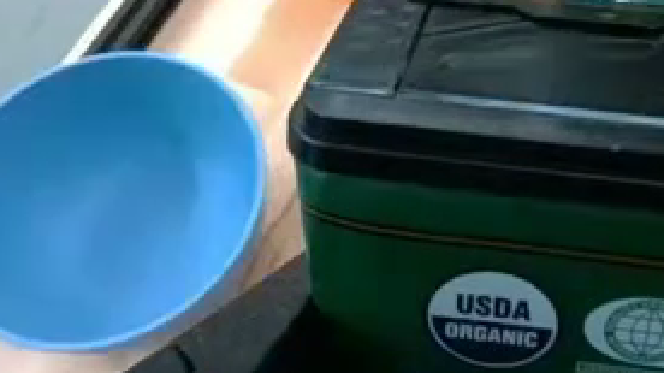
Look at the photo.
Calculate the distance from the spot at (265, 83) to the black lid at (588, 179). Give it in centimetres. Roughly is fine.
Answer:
About 42 centimeters
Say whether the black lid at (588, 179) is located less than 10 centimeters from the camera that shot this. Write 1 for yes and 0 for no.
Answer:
1
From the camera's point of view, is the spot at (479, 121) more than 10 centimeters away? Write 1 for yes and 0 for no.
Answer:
0
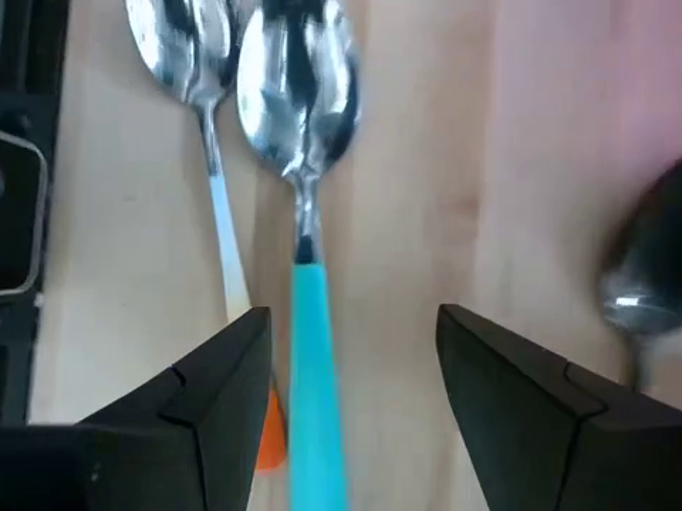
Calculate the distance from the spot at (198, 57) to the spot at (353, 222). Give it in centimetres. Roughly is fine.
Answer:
About 7 centimeters
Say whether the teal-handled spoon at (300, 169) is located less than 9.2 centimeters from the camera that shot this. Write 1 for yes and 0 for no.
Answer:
0
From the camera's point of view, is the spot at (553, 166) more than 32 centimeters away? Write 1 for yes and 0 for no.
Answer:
0
